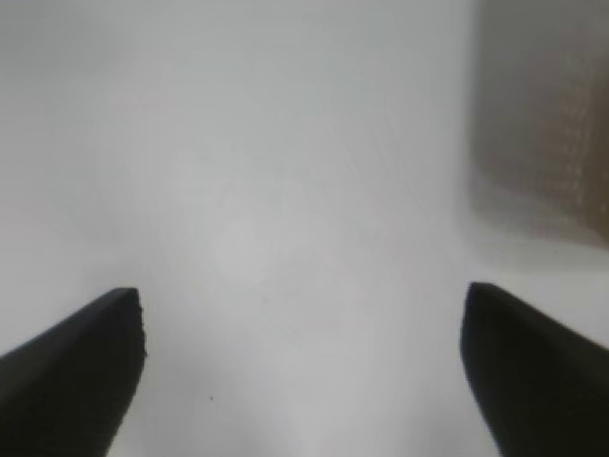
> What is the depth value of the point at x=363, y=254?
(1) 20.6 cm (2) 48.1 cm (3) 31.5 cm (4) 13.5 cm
(3) 31.5 cm
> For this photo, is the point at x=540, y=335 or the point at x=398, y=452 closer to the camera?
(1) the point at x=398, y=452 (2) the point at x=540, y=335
(2) the point at x=540, y=335
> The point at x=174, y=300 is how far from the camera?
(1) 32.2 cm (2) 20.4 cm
(1) 32.2 cm
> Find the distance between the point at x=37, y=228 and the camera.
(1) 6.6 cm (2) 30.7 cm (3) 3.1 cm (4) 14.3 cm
(2) 30.7 cm
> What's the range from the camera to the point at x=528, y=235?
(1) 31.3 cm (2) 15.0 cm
(1) 31.3 cm
